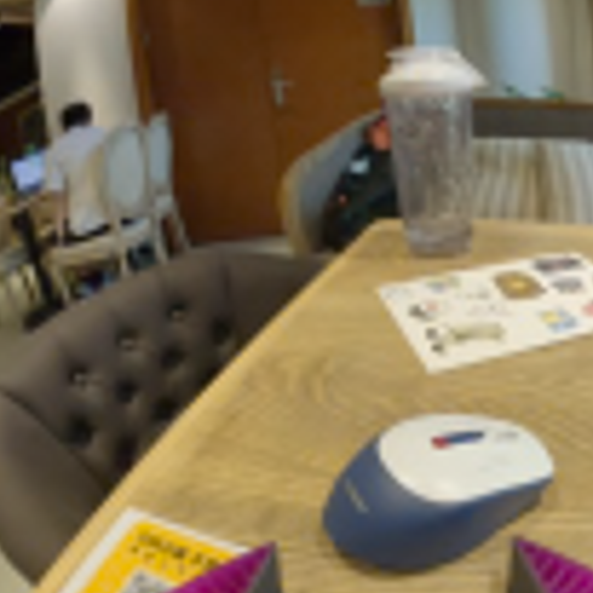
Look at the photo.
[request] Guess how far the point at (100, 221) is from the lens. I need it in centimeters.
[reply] The point at (100, 221) sits about 255.8 cm away.
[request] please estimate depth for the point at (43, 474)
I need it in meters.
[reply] Approximately 0.491 m.
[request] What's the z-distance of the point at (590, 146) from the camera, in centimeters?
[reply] About 121.7 cm from the camera.
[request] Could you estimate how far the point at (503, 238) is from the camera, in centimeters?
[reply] Maybe 53.4 cm.
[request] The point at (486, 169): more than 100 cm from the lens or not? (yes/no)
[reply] yes
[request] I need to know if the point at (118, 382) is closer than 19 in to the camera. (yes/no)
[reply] no
